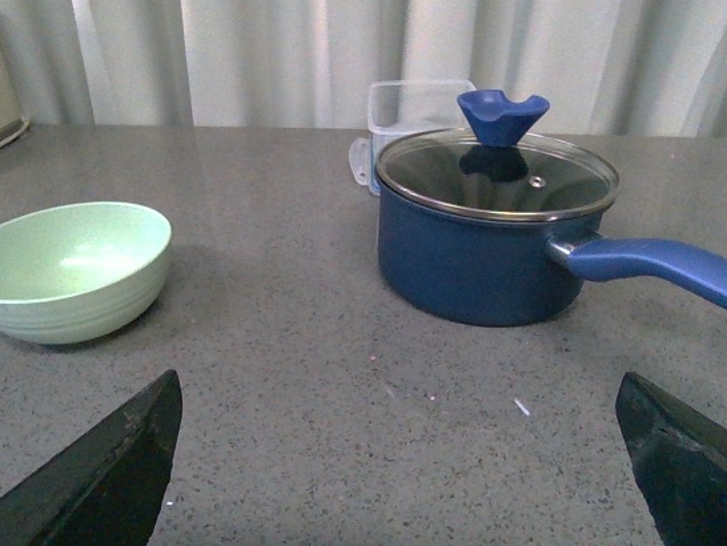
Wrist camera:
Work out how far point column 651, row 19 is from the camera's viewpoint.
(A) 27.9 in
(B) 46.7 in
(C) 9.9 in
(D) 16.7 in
(A) 27.9 in
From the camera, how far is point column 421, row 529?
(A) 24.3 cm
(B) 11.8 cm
(A) 24.3 cm
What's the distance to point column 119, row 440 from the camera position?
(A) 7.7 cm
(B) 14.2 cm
(A) 7.7 cm
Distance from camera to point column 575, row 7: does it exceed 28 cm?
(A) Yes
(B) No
(A) Yes
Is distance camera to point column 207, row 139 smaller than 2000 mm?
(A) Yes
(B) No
(A) Yes
